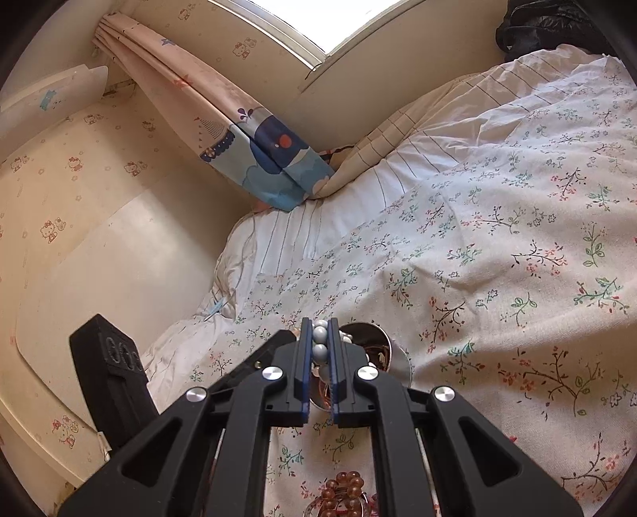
the point at 142,97 depth estimate: 36.2 inches
the point at 303,373-the tin closer to camera: the point at 303,373
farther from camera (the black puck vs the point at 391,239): black puck not found
